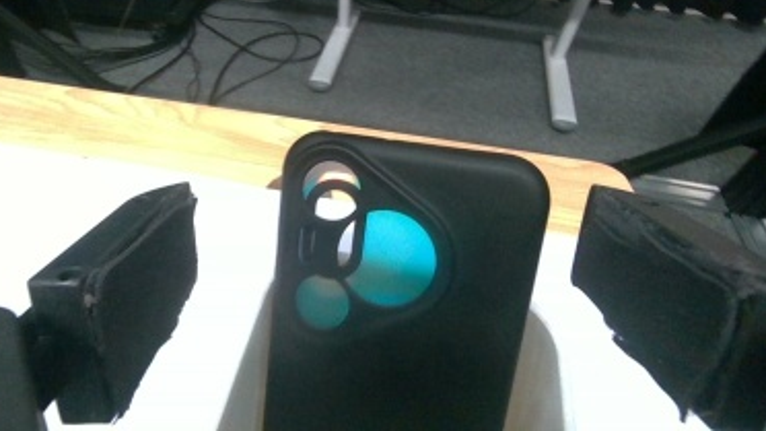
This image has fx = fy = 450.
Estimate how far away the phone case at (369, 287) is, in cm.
12.9
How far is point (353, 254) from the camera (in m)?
0.133
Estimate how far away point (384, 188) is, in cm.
12.8
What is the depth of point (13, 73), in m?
1.369
